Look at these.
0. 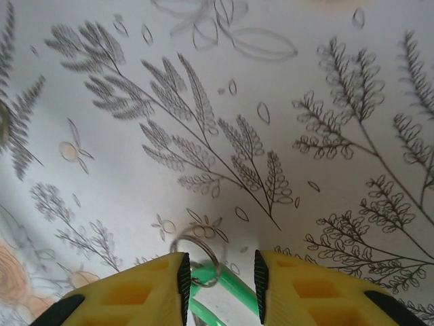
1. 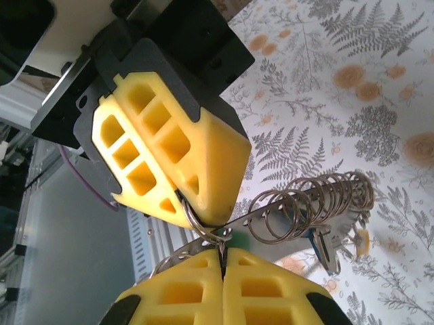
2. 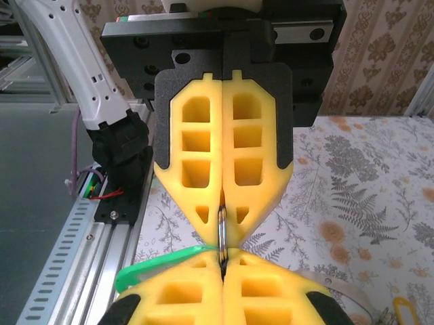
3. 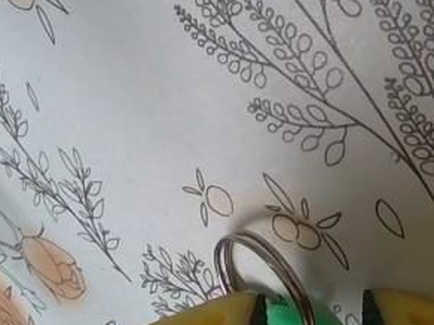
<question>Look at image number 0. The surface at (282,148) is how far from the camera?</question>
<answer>8.7 cm.</answer>
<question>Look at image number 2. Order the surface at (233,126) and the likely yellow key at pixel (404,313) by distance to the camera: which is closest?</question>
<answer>Looks like the surface at (233,126).</answer>
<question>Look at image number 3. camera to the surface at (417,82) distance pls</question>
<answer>Close to 7.1 cm.</answer>
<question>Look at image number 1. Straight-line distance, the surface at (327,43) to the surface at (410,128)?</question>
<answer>Close to 19.9 cm.</answer>
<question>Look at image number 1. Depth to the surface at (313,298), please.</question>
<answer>It's 6.0 cm away.</answer>
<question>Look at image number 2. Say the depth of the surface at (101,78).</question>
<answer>Maybe 38.6 cm.</answer>
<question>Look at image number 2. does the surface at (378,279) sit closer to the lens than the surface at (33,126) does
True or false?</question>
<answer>true</answer>
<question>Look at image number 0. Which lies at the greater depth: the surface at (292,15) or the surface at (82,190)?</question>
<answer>The surface at (82,190).</answer>
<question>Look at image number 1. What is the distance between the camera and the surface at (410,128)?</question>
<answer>Close to 29.8 cm.</answer>
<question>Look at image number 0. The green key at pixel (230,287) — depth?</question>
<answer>Looks like 10.3 cm.</answer>
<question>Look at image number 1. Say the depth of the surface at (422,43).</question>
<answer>Around 33.2 cm.</answer>
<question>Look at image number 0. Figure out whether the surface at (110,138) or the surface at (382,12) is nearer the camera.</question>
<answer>The surface at (382,12) is closest.</answer>
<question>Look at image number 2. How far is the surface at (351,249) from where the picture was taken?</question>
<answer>Close to 42.0 cm.</answer>
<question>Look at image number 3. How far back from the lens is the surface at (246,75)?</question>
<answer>8.6 cm or so.</answer>
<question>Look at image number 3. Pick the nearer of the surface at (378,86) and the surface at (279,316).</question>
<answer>the surface at (378,86)</answer>
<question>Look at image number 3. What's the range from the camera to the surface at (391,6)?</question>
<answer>About 6.8 cm.</answer>
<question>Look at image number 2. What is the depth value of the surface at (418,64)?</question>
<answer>Estimated at 69.7 cm.</answer>
